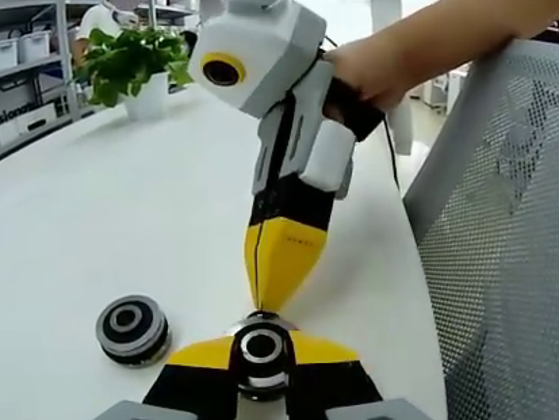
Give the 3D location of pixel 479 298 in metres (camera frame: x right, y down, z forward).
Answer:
(0.134, 0.060, 0.151)

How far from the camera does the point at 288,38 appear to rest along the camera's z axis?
5.09 inches

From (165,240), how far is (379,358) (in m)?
0.185

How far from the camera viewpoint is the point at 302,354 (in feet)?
0.304

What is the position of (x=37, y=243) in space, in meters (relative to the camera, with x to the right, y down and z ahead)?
(-0.260, 0.037, 0.225)

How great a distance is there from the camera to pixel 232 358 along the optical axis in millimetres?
96

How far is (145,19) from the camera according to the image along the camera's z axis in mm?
2812

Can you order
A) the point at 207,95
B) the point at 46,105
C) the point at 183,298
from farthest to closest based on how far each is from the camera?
the point at 46,105 → the point at 207,95 → the point at 183,298

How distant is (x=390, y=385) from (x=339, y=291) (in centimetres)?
7.0

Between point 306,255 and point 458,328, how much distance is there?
0.128 metres

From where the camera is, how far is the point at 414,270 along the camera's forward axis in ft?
0.602

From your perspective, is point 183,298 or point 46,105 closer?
point 183,298

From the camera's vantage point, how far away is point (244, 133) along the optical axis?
493mm

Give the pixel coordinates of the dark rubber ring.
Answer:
(242, 352)

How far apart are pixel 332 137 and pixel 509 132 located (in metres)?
0.160

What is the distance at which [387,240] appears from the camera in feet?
0.702

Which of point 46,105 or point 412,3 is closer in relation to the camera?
point 46,105

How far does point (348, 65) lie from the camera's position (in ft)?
0.569
